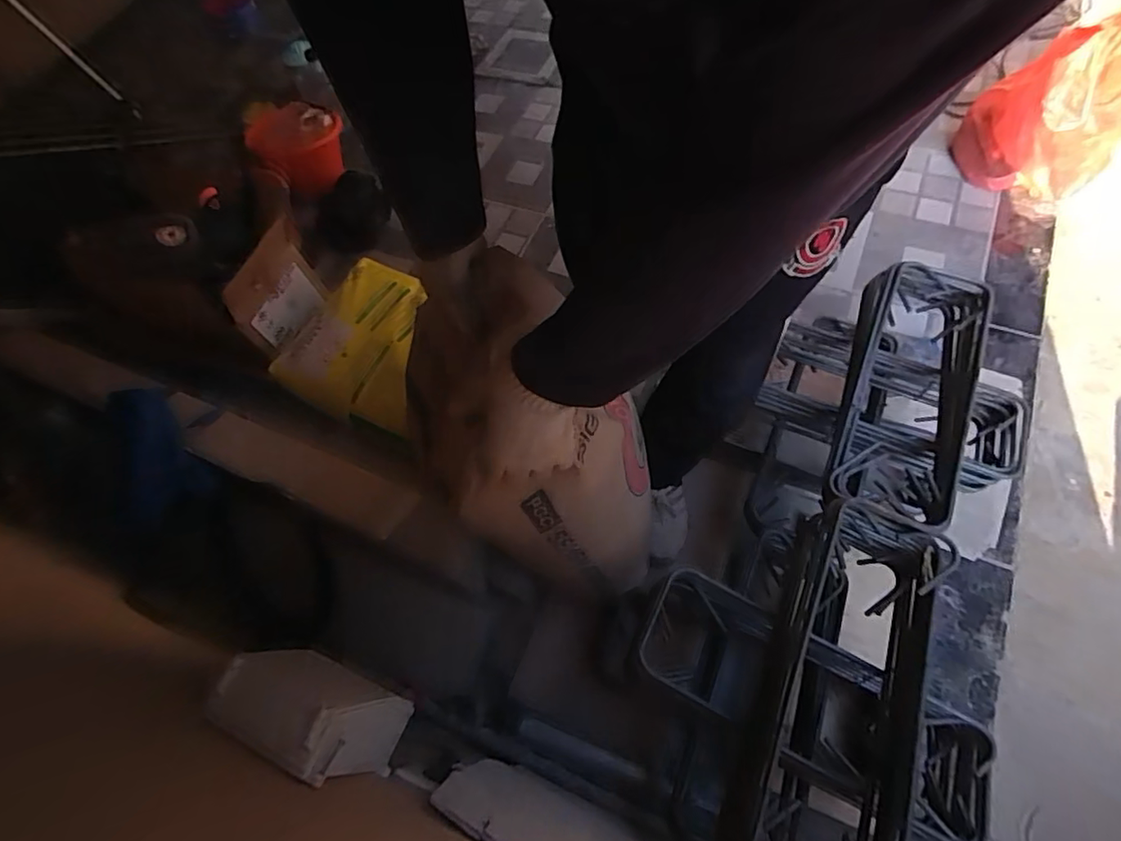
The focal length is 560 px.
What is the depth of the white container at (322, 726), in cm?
56.2
